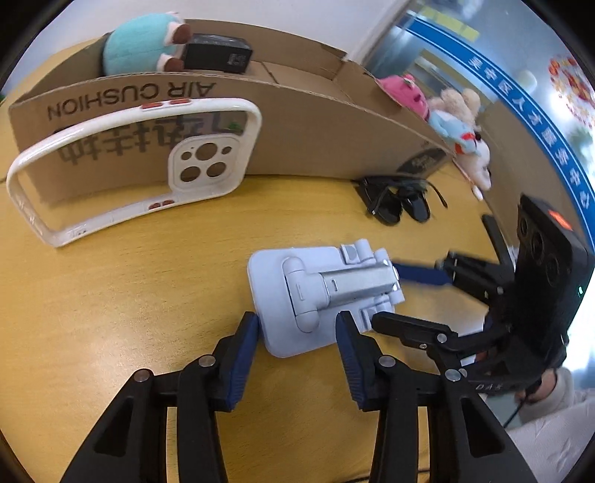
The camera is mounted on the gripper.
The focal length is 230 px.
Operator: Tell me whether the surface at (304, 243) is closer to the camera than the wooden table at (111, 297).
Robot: nope
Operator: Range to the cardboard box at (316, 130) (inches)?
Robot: around 5.5 inches
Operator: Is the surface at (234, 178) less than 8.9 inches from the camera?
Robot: yep
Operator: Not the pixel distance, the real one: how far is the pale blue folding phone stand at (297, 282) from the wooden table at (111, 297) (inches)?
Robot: around 4.2 inches
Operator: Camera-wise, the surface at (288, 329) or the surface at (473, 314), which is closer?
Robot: the surface at (288, 329)
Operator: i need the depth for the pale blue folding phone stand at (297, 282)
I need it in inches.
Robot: around 4.9 inches
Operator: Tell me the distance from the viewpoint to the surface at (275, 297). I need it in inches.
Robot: around 4.8 inches
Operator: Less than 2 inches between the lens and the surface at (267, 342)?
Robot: nope
